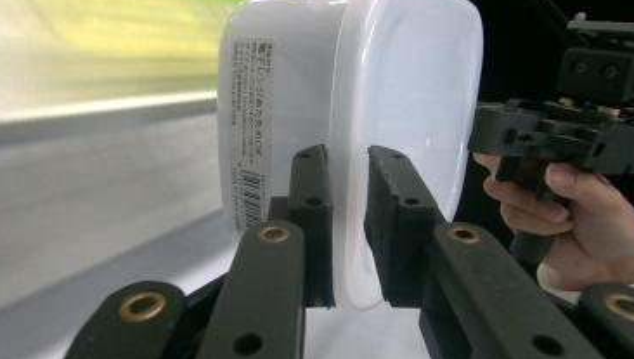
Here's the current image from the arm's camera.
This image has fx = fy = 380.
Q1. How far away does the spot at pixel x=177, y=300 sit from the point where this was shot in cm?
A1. 5.9 cm.

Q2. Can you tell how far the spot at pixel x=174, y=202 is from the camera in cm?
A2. 37.8 cm.

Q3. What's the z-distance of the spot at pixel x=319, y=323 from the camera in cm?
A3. 41.7 cm.

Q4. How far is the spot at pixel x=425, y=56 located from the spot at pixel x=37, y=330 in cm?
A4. 31.0 cm.

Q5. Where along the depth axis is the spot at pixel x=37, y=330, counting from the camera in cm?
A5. 26.5 cm.

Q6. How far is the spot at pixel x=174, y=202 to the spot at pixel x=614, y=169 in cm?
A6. 35.7 cm.

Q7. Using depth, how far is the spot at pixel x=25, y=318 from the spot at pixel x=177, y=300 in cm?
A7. 28.8 cm.

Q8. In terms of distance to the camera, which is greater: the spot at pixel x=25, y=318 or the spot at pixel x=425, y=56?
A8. The spot at pixel x=25, y=318.

